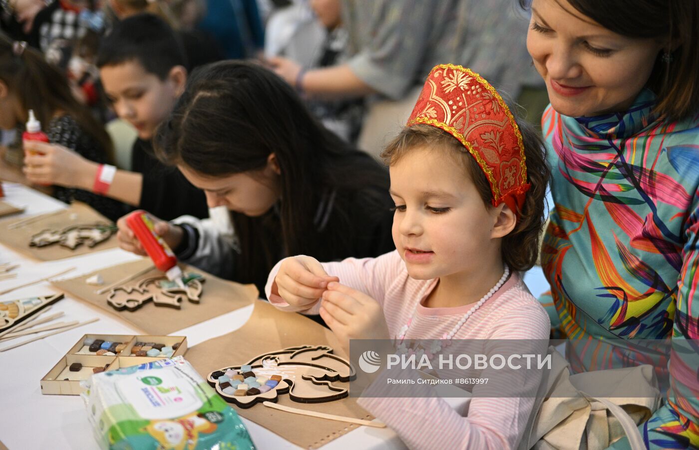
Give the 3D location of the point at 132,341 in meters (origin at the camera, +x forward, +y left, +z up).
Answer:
(1.14, 0.40, -0.21)

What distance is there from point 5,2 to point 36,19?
162mm

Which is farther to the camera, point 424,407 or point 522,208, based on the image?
point 522,208

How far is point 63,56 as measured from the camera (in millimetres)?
3277

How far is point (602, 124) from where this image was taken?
1.06 metres

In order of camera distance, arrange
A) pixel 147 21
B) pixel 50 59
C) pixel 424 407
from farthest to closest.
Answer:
pixel 50 59 > pixel 147 21 > pixel 424 407

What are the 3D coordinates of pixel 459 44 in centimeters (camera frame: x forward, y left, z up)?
(244, -43, 71)

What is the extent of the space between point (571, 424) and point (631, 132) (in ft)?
1.61

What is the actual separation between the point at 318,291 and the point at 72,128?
1.69 meters

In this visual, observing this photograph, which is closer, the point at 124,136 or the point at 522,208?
the point at 522,208

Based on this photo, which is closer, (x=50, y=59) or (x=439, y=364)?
(x=439, y=364)

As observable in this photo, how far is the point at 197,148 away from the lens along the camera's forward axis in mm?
1484

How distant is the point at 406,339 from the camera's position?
1132 millimetres

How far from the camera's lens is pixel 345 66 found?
2641 millimetres

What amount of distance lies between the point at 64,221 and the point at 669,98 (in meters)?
1.63

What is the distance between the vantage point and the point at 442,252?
0.99 metres

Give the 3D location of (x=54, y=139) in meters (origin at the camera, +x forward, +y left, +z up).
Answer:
(2.33, 1.11, 0.32)

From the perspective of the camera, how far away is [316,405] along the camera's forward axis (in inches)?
38.6

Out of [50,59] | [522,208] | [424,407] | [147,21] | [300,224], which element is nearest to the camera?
[424,407]

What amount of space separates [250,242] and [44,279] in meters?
0.54

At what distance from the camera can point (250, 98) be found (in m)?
1.51

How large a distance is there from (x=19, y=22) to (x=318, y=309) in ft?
10.1

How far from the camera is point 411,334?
3.73 ft
